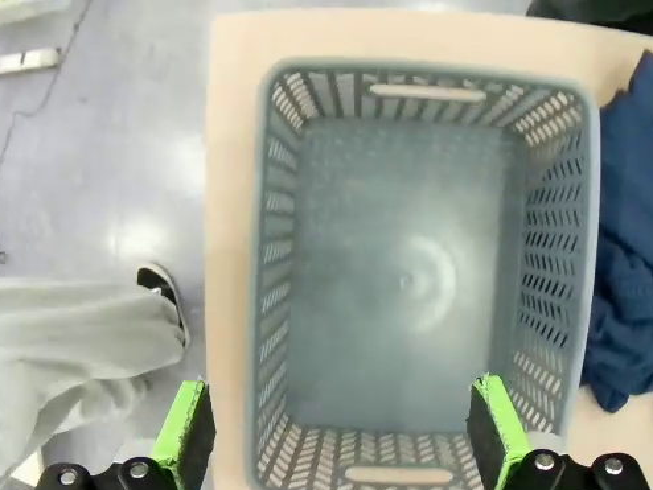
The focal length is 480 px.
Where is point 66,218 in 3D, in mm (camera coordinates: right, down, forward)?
(-790, -77, 1312)

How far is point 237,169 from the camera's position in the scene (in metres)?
0.418

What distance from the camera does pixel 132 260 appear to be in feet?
4.262

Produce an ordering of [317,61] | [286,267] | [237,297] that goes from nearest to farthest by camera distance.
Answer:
[317,61] → [286,267] → [237,297]

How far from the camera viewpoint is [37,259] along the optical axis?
4.352 feet

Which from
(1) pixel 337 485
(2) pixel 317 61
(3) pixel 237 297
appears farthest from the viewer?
(3) pixel 237 297

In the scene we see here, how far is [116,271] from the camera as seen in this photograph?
1.305 meters

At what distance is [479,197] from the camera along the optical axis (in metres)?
0.397

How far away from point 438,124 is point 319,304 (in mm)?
186

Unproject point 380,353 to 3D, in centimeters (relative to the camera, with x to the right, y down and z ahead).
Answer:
(4.7, 9.5, 41.1)

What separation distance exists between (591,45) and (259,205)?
1.160ft

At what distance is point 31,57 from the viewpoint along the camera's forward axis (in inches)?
50.07

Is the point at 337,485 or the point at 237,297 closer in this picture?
the point at 337,485

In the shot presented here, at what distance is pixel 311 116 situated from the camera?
1.310 ft

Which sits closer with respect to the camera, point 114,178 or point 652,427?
point 652,427

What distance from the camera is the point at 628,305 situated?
11.79 inches

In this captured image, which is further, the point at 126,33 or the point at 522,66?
the point at 126,33

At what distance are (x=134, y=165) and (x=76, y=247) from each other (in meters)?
0.314

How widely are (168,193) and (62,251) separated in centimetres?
40.4

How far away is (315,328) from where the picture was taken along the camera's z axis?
41.3cm

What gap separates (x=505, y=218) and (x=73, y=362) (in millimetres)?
641

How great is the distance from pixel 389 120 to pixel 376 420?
266mm

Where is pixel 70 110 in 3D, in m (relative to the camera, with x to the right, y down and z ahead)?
(-0.791, -0.414, 1.299)
